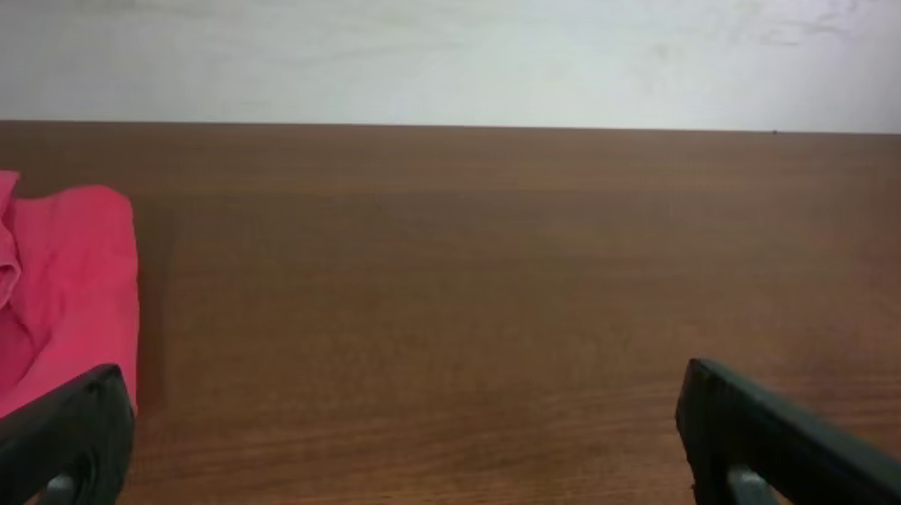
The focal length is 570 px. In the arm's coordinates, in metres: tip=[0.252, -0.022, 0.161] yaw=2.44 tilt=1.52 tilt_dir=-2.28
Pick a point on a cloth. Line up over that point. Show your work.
Cloth: at (7, 270)
Going straight down, the gripper lands: below the image
Gap right in the image ≈ -0.212 m
Gap up in the image ≈ 0.183 m
Image right, in the arm's axes = (cos(yaw), sin(yaw)) = (cos(2.44), sin(2.44)) = (-0.764, 0.645)
Image up, in the arm's axes = (-sin(yaw), cos(yaw)) = (-0.645, -0.764)
Move = gap right × image right + gap up × image up = -0.212 × (-0.764, 0.645) + 0.183 × (-0.645, -0.764) = (0.044, -0.277) m
Goal = tip + move = (0.252, -0.022) + (0.044, -0.277) = (0.296, -0.299) m
Length of the move = √(0.044² + (-0.277)²) = 0.280 m
Lined up before moving (within 0.02 m)? 0.280 ≥ 0.02, so no
